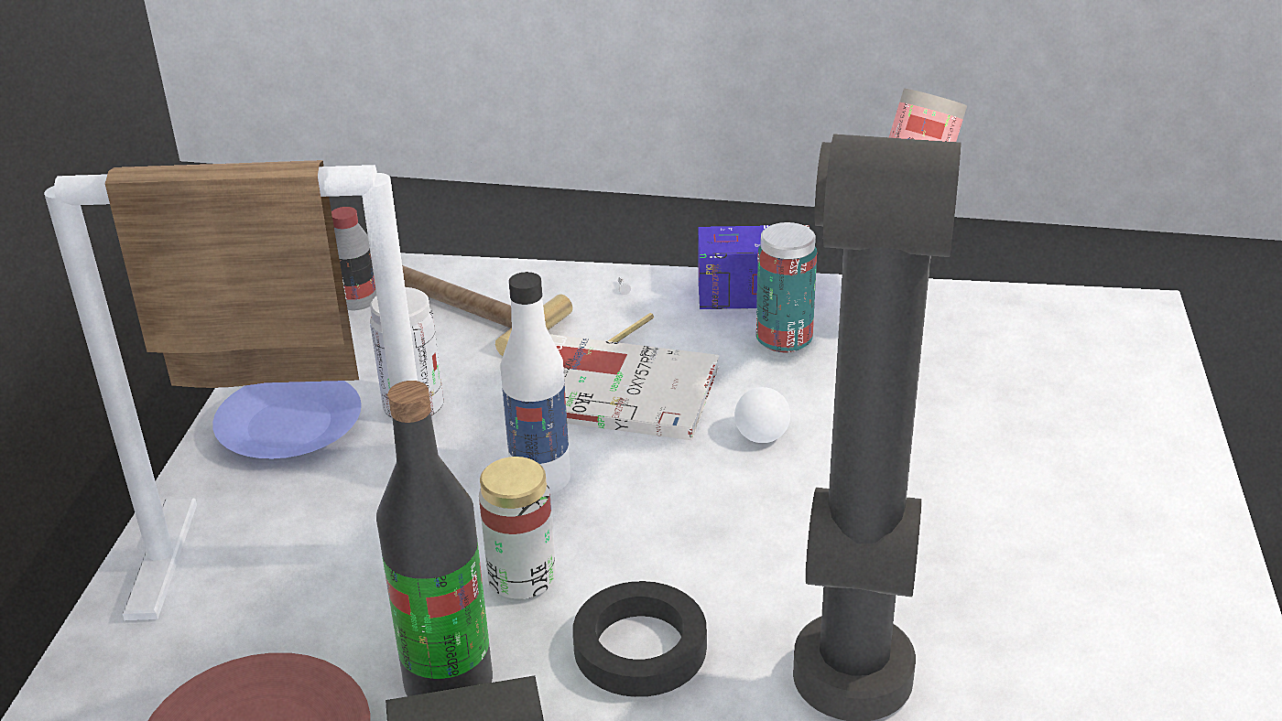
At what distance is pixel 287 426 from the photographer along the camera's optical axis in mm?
1552

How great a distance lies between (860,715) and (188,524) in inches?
26.35

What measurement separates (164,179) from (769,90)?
2.743m

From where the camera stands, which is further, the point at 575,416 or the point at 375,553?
the point at 575,416

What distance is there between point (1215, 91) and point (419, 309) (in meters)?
2.653

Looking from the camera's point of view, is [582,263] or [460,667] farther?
[582,263]

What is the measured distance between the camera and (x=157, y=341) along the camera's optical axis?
122.7 centimetres

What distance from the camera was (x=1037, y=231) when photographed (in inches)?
148.25

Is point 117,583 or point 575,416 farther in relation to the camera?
point 575,416

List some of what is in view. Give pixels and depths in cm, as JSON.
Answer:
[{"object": "bottle", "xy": [353, 259], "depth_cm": 171.0}]

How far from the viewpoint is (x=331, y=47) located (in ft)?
12.864

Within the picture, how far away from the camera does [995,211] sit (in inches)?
150.01

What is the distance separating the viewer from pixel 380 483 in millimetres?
1475

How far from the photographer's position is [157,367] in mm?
1809

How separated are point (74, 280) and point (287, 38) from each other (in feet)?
9.480

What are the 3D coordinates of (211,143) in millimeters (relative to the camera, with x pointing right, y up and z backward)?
(-1220, 617, -4167)

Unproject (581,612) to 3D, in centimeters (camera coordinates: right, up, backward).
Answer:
(-5.2, -22.0, -128.2)

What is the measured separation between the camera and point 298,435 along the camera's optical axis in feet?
5.050
